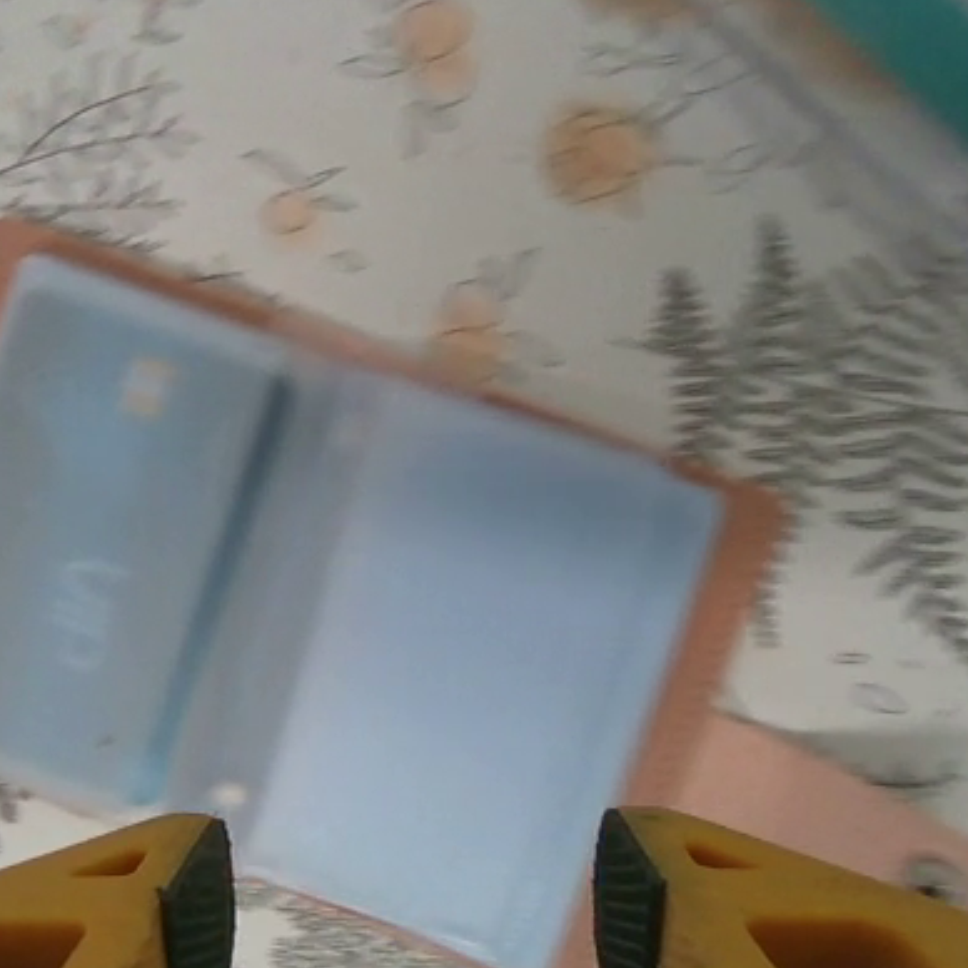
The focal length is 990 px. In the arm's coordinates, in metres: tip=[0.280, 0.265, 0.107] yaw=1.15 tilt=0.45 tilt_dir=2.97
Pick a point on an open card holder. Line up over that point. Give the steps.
Open card holder: at (457, 682)
Spot straight below the gripper: (472, 675)
Offset right in the image ≈ -0.003 m
Offset up in the image ≈ -0.001 m
Image right, in the arm's axes = (cos(yaw), sin(yaw)) = (cos(1.15), sin(1.15)) = (0.408, 0.913)
Image up, in the arm's axes = (-sin(yaw), cos(yaw)) = (-0.913, 0.408)
Move = offset right × image right + offset up × image up = -0.003 × (0.408, 0.913) + (-0.001) × (-0.913, 0.408) = (0.000, -0.003) m
New position = tip + move = (0.280, 0.265) + (0.000, -0.003) = (0.280, 0.262) m
Distance to move = √(0.000² + (-0.003)²) = 0.003 m
Lined up to begin with (within 0.02 m)? 0.003 < 0.02, so yes
